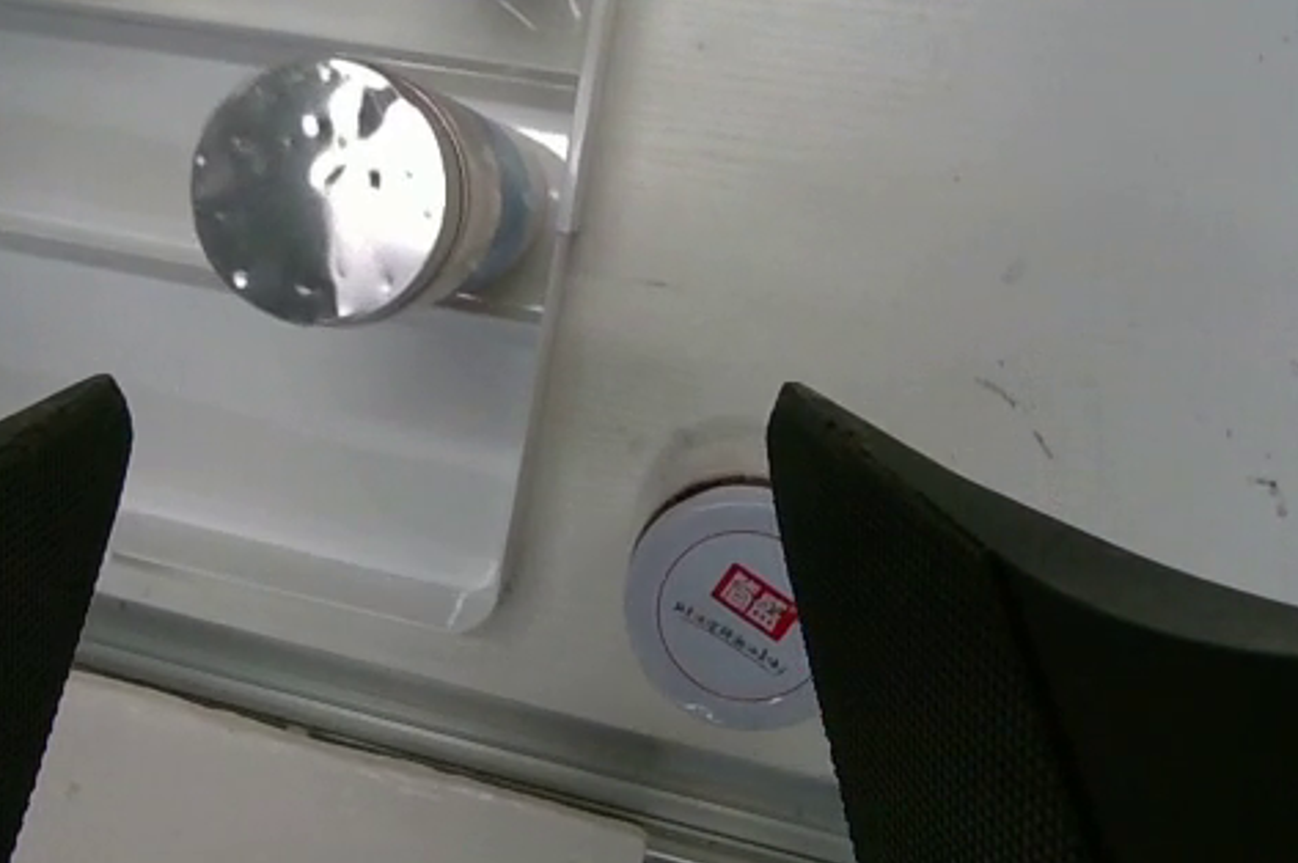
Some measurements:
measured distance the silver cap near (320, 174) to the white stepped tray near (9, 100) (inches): 9.2
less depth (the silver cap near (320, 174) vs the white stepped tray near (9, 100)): silver cap
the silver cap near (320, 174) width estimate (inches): 2.2
